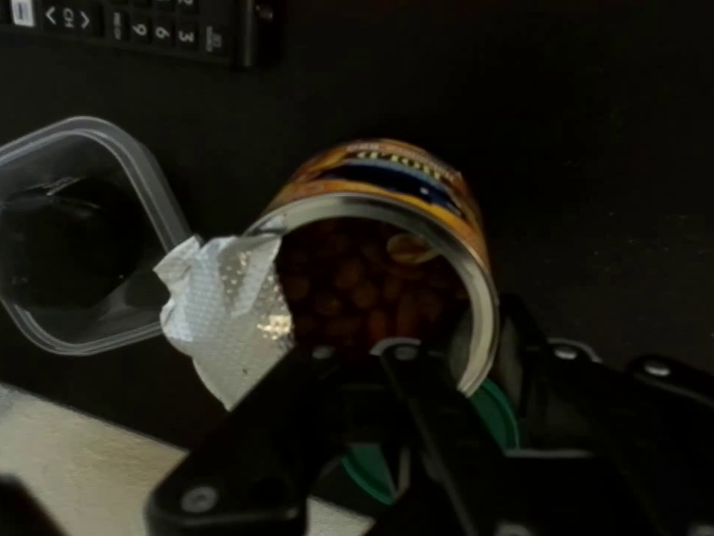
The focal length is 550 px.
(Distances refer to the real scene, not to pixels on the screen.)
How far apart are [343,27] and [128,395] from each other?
0.210 meters

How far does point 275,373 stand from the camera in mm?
117

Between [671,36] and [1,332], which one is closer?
[671,36]

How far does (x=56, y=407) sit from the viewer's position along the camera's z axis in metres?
0.298

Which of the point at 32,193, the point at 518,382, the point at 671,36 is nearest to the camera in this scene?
the point at 518,382

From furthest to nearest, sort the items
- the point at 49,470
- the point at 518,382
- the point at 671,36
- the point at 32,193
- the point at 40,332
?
1. the point at 49,470
2. the point at 40,332
3. the point at 32,193
4. the point at 671,36
5. the point at 518,382

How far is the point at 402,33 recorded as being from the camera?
200 millimetres

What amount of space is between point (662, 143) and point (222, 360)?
0.170 m

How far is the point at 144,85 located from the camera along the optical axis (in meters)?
0.223

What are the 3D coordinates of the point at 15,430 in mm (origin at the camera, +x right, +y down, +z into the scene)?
(-176, 84, 287)

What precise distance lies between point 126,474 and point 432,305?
0.679 ft

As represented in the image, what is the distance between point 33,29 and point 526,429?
0.217 m

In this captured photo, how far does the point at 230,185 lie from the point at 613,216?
156 mm

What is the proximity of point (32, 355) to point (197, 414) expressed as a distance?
0.298 feet

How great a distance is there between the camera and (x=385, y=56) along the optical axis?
20.4 cm

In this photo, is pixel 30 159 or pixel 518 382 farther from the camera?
pixel 30 159

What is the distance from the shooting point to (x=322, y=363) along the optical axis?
12.2 cm

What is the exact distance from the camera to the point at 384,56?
8.03 inches

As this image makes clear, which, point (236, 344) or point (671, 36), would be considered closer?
point (236, 344)

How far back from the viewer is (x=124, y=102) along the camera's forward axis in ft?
0.745

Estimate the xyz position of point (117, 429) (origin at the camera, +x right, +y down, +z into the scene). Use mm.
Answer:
(-128, 87, 298)

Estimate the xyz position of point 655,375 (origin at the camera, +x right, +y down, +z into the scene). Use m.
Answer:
(0.064, 0.023, 0.115)

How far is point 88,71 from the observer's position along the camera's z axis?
0.224m
